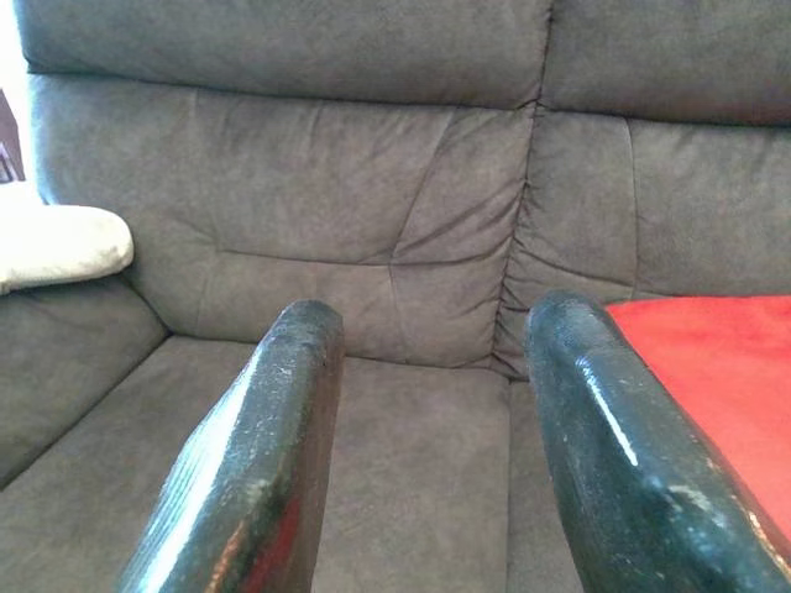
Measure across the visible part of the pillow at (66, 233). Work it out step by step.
Physical span ≈ 9.4 cm
Edges: (66, 205), (66, 282)
Span in pixels = 282 - 205 = 77 px
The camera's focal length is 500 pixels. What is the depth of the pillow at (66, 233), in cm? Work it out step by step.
Distance = focal length · physical span / span in pixels = 500 · 9.4 / 77 = 61.0 cm
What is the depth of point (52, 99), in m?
0.647
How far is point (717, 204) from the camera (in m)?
0.536
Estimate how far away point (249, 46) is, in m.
0.569
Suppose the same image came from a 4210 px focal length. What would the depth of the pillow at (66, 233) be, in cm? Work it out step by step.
Distance = focal length · physical span / span in pixels = 4210 · 9.4 / 77 = 513.9 cm
